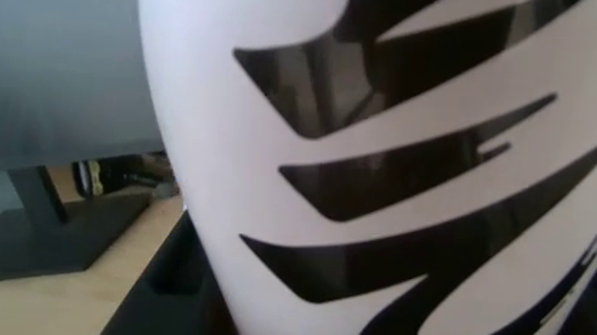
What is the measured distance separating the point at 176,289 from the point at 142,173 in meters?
0.69

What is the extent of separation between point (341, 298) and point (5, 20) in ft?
2.12

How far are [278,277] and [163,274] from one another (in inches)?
1.17

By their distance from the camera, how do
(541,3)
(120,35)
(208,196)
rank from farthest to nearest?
(120,35) > (208,196) > (541,3)

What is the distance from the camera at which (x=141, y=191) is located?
2.399 ft

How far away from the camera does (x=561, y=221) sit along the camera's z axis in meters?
0.06

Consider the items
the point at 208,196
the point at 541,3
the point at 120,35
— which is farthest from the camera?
the point at 120,35

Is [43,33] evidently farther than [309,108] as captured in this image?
Yes

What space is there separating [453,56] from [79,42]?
0.59 meters

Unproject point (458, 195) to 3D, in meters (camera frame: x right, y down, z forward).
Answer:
(0.019, 0.003, 0.054)

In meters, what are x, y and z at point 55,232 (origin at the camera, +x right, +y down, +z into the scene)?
(-0.311, 0.084, 0.641)

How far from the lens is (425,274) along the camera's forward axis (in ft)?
0.20

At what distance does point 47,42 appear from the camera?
22.40 inches

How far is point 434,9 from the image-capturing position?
1.74 inches

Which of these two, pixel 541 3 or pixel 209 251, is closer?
pixel 541 3

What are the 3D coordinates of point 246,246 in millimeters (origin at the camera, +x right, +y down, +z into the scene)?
(-7, 11, 67)

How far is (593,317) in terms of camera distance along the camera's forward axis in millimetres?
71

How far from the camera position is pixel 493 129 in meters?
0.05

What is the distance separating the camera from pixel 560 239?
5.9 centimetres

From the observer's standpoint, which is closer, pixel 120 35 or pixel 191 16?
pixel 191 16

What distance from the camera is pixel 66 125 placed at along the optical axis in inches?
22.60

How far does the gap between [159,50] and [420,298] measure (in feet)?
0.15
